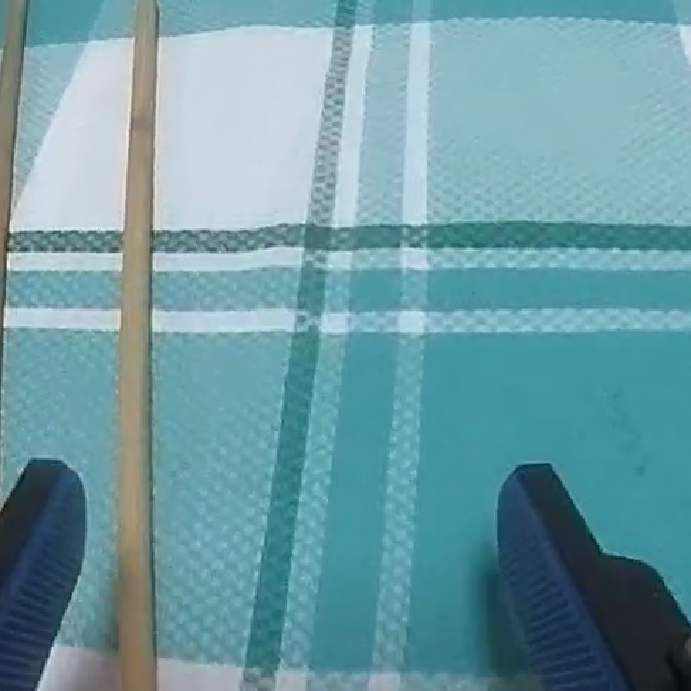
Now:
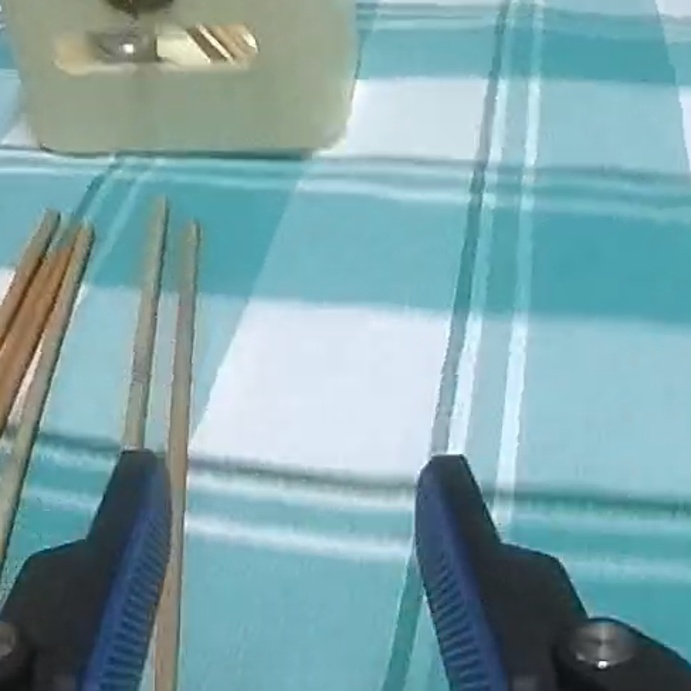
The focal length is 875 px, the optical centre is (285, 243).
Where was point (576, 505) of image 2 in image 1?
[513, 243]
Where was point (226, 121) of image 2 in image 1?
out of view
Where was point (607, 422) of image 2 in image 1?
[544, 135]
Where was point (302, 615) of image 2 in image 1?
[156, 421]
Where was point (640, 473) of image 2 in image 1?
[594, 196]
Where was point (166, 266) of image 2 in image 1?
out of view
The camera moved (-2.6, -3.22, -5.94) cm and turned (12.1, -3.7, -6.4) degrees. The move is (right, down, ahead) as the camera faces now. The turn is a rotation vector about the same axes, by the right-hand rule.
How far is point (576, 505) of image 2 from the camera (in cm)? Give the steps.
In image 1: (513, 243)
Lens distortion: too large to triangulate
Depth ≈ 24.1 cm
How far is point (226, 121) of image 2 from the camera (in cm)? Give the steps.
In image 1: out of view, so can't triangulate
Depth ≈ 39.6 cm
